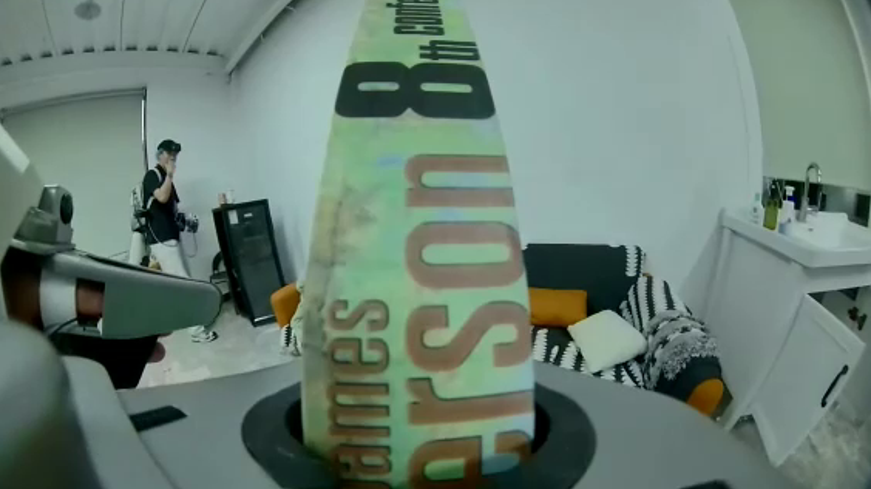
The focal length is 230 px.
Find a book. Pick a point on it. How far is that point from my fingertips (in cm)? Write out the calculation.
Where the fingertips would meet: at (401, 342), depth ≈ 10.7 cm
Book: at (423, 236), depth ≈ 6.6 cm
Ahead = object depth − fingertip depth = 6.6 − 10.7 = -4.1 cm
Right of the fingertips ≈ 0.9 cm
Down from the fingertips ≈ -5.2 cm
Total distance = √(ahead² + right² + down²) = √((-4.1)² + 0.9² + (-5.2)²) = 6.7 cm
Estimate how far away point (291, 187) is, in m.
1.920
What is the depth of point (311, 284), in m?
0.060
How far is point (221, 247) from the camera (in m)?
1.767
